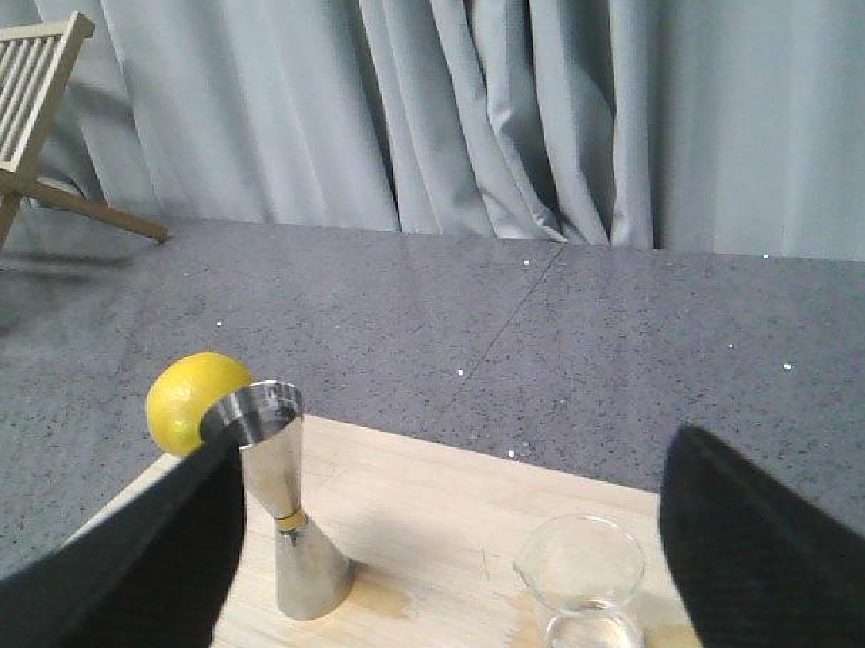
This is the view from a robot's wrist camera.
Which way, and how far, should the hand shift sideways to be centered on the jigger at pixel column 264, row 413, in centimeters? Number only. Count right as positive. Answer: -8.8
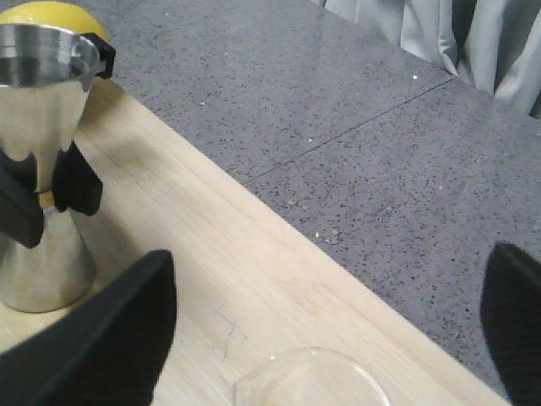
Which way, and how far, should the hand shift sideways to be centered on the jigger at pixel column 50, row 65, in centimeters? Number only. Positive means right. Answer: -10.6
